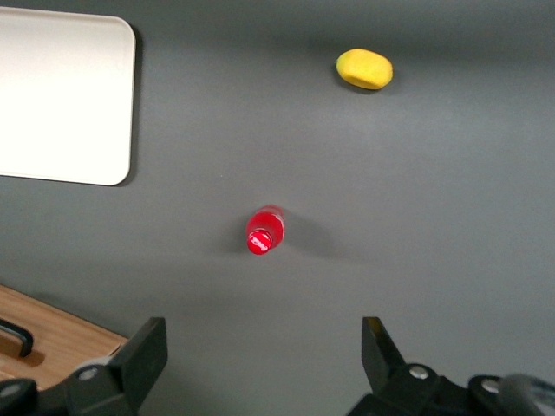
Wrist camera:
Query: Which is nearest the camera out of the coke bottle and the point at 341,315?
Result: The coke bottle
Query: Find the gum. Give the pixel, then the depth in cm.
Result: No gum visible
